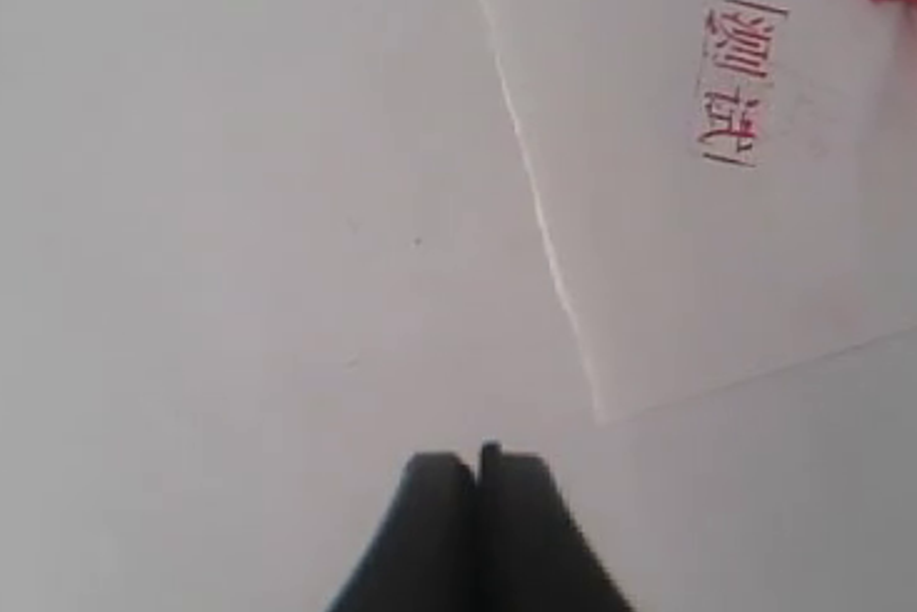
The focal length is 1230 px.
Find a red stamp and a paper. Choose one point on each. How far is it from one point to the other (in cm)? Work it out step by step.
Red stamp: pixel (743, 28), depth ~ 29.5 cm
Paper: pixel (748, 191), depth ~ 28.9 cm
Offset across the image ~ 3.9 cm
Depth offset = 29.5 - 28.9 = 0.6 cm
Total distance = sqrt(offset across the image**2 + depth offset**2) = sqrt(3.9**2 + 0.6**2) = 3.9 cm
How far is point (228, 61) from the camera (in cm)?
27.2
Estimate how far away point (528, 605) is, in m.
0.087
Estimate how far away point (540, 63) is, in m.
0.285
